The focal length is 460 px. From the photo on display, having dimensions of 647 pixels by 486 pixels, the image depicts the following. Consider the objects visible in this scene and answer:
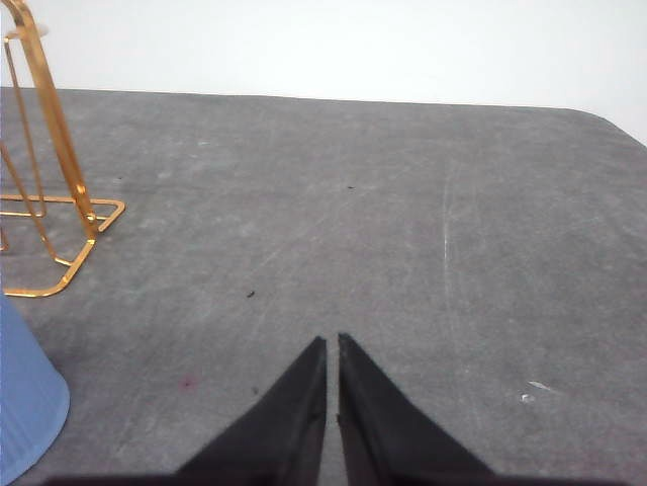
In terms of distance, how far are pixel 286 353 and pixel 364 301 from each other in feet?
0.22

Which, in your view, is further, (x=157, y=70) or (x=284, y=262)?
(x=157, y=70)

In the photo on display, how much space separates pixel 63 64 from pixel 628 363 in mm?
761

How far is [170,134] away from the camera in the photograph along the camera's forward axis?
0.54 meters

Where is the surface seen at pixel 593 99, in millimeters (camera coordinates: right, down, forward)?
(380, -206, 668)

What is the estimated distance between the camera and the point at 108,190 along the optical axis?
1.384 feet

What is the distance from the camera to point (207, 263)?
0.34 metres

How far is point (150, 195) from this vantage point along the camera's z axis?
1.369ft

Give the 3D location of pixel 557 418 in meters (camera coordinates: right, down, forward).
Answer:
(0.117, 0.092, 0.238)

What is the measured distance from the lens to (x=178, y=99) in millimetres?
653

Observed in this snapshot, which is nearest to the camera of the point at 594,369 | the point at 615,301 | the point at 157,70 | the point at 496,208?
the point at 594,369

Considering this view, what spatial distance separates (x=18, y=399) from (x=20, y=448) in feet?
0.07

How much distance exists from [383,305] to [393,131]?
1.104 feet

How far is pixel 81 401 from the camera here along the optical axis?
236mm

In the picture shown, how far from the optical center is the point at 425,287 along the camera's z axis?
1.062 ft

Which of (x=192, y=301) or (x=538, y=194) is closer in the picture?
(x=192, y=301)

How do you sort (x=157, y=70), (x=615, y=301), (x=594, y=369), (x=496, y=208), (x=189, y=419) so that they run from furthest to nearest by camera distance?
(x=157, y=70) > (x=496, y=208) > (x=615, y=301) > (x=594, y=369) > (x=189, y=419)

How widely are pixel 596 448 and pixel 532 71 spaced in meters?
0.57

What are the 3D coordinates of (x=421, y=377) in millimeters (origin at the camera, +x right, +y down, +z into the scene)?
(50, 76, 257)

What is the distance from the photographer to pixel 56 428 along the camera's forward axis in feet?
0.72

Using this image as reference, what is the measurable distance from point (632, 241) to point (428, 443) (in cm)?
39.2

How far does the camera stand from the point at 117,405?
235 millimetres

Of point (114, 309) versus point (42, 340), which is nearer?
point (42, 340)
